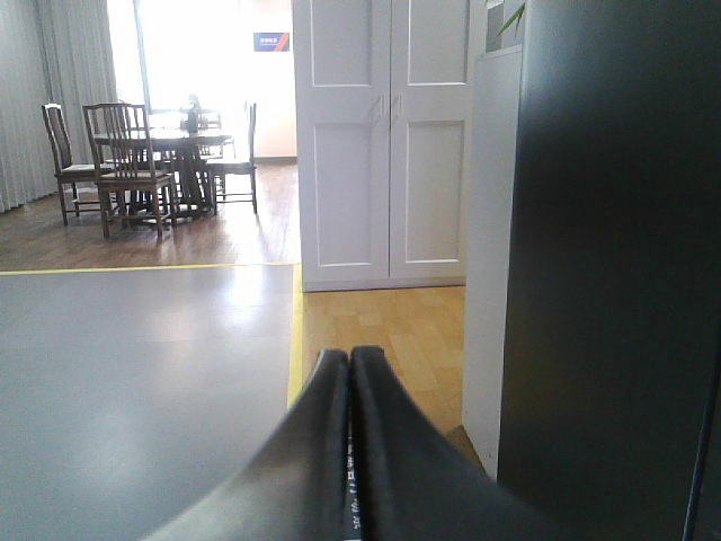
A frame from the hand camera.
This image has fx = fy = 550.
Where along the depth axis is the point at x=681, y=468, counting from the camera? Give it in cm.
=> about 62.8cm
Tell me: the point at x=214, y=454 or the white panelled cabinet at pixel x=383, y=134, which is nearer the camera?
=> the point at x=214, y=454
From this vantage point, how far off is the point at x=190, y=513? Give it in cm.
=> about 6.2cm
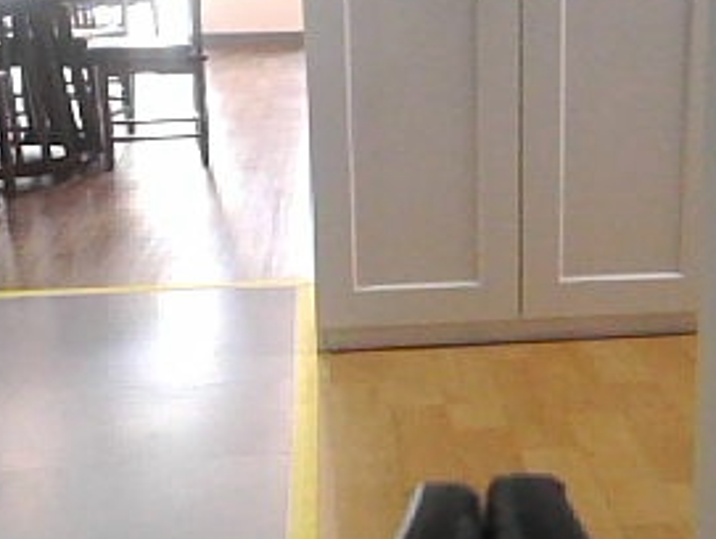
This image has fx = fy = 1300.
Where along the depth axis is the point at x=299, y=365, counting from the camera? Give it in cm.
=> about 254.1cm
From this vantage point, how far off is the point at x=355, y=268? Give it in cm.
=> about 251.5cm
